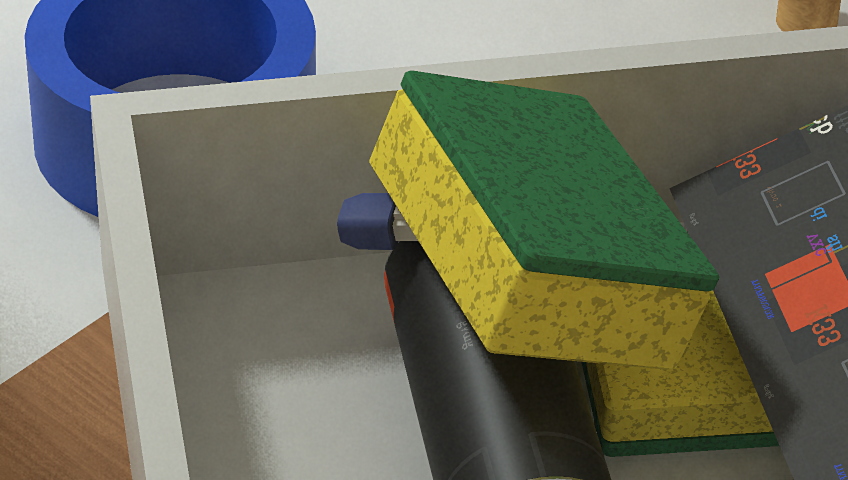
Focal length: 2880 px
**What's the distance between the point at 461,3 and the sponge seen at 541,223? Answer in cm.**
Approx. 27.6 cm.

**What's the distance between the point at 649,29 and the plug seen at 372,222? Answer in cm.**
Approx. 22.4 cm.

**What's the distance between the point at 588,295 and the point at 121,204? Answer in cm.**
Approx. 15.7 cm.

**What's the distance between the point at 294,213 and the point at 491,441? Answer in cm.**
Approx. 15.4 cm.

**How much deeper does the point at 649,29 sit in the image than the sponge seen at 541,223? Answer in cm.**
Approx. 25.0 cm.

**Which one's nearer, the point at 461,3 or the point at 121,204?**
The point at 121,204.

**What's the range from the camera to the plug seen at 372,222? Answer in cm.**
Approx. 93.5 cm.

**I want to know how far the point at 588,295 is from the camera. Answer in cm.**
Approx. 86.4 cm.

